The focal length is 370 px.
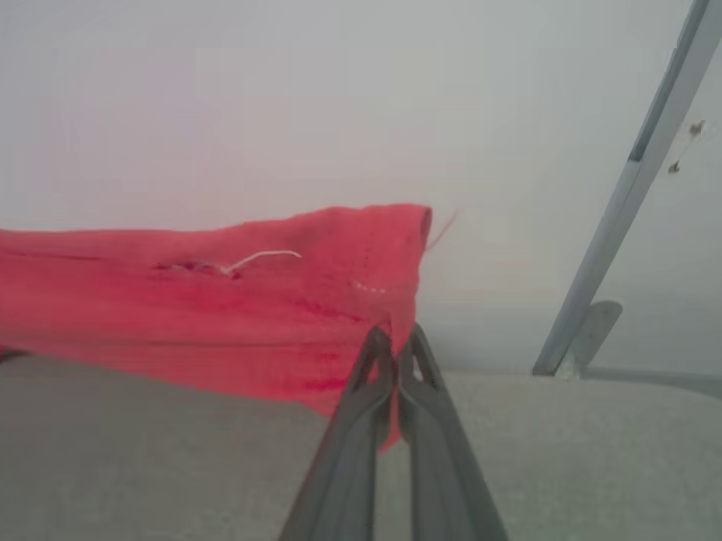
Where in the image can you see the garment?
(207, 300)

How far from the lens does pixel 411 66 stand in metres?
0.287

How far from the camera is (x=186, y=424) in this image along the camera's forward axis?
0.282 meters

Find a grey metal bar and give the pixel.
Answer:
(629, 188)

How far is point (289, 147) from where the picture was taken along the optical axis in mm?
340

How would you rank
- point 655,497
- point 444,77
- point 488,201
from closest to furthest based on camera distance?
point 655,497 → point 444,77 → point 488,201

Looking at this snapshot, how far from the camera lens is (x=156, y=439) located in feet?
0.899

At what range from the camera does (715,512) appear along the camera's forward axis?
21.4 centimetres

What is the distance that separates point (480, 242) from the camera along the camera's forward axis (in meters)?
0.400

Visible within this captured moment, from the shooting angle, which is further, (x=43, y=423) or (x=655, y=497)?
(x=43, y=423)

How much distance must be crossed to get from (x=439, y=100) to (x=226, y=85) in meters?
0.174

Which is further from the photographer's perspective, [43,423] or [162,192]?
[162,192]

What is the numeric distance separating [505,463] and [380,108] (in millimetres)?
287

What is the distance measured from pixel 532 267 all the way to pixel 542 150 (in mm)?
147

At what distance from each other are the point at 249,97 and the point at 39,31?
0.160 m

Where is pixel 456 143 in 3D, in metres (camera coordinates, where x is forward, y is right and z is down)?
(0.326, 0.085, -0.112)

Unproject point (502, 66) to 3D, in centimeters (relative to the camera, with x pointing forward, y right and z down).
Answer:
(28.0, 10.9, -15.9)

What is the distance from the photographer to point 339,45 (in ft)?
0.921

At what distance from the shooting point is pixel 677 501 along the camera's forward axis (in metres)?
0.221
